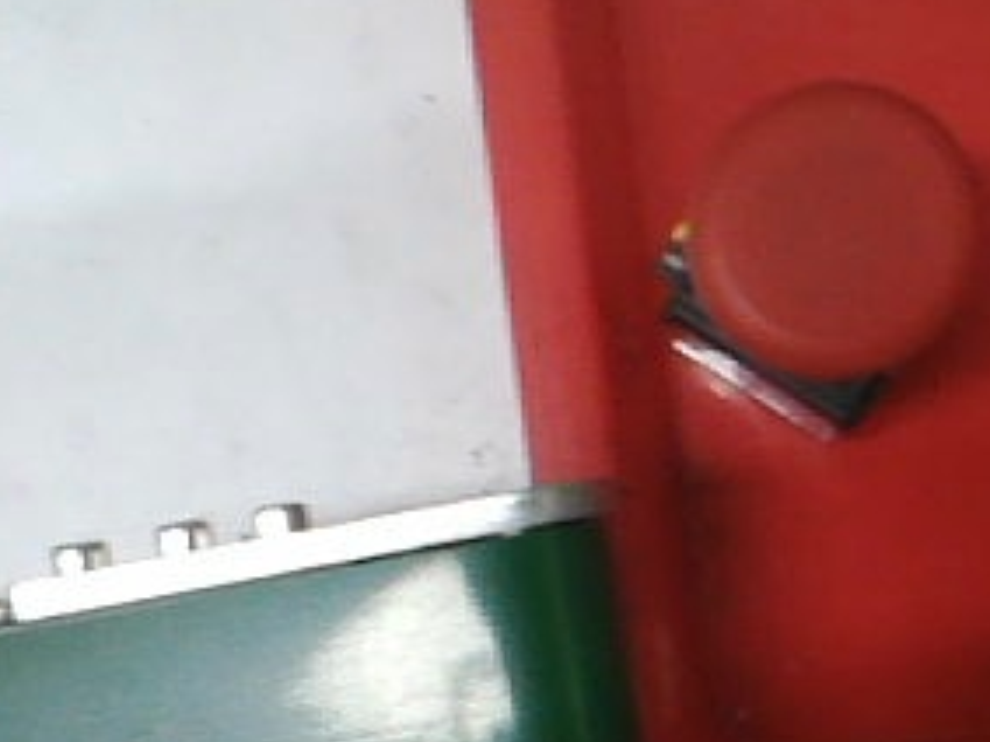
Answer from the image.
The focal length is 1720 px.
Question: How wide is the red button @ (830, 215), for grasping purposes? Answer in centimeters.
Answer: 3.6 centimetres

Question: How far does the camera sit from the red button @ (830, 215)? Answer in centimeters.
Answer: 21.8 centimetres

